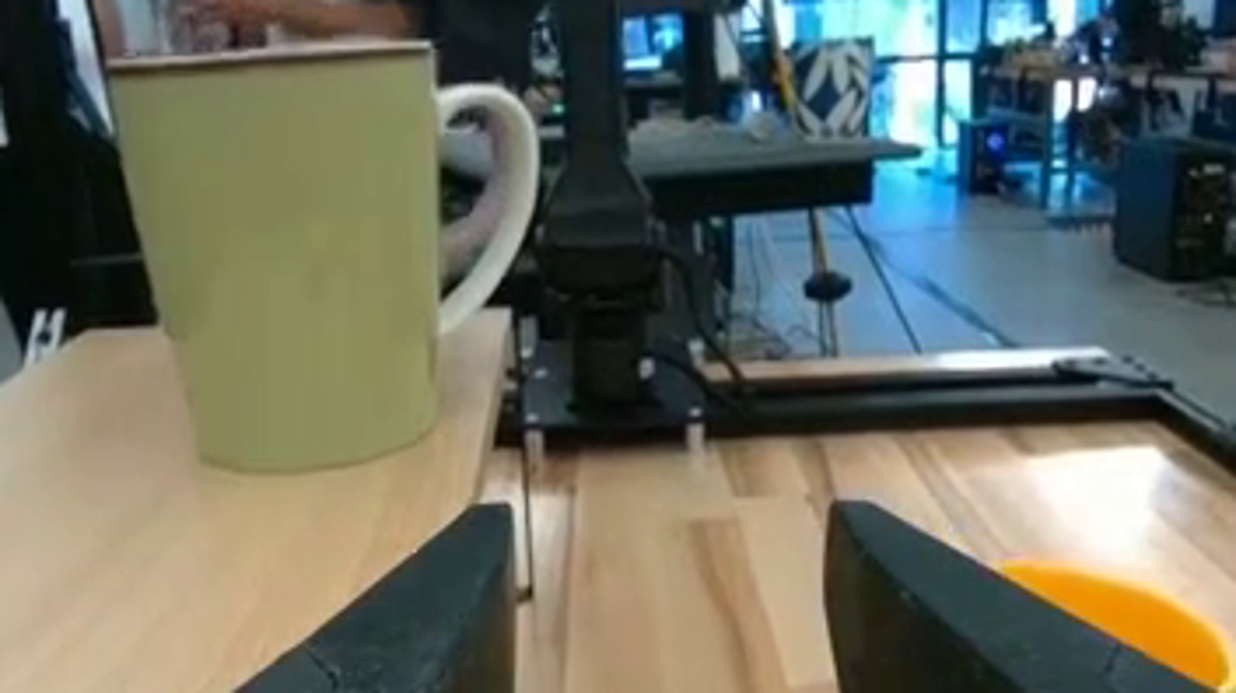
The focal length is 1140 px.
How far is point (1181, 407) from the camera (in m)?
0.75
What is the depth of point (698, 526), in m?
0.64
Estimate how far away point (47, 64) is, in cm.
72.2
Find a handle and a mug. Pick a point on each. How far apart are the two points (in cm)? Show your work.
Handle: pixel (509, 197), depth ≈ 38.5 cm
Mug: pixel (278, 138), depth ≈ 28.4 cm
Offset in the image plane ≈ 5.2 cm
Depth offset = 38.5 - 28.4 = 10.1 cm
Straight-line distance = √(offset in the image plane² + depth offset²) = √(5.2² + 10.1²) = 11.4 cm
